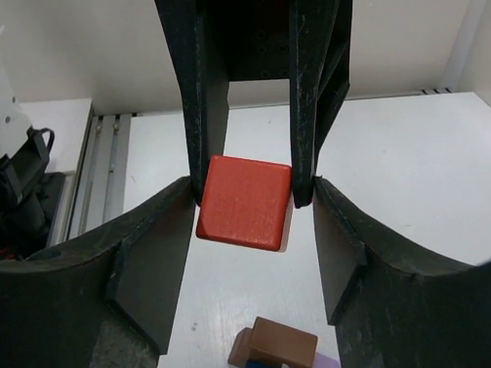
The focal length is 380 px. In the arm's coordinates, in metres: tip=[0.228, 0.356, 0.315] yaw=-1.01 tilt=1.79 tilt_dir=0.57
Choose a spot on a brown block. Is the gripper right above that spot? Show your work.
Brown block: at (276, 345)
Where the gripper would land: (252, 187)
Gap right in the picture: about 0.031 m
Gap up in the picture: about 0.051 m (measured parallel to the ground, though from here the point appears below the landing spot)
Picture right, in the arm's axes = (cos(yaw), sin(yaw)) = (cos(-1.01), sin(-1.01)) = (0.532, -0.847)
Picture up, in the arm's axes = (-sin(yaw), cos(yaw)) = (0.847, 0.532)
Move = gap right * picture right + gap up * picture up = 0.031 * (0.532, -0.847) + 0.051 * (0.847, 0.532) = (0.060, 0.001) m
New position = tip + move = (0.228, 0.356) + (0.060, 0.001) = (0.288, 0.357) m
Length of the move = sqrt(0.060^2 + 0.001^2) = 0.060 m
Lined up (within 0.02 m)? 0.060 >= 0.02, so no
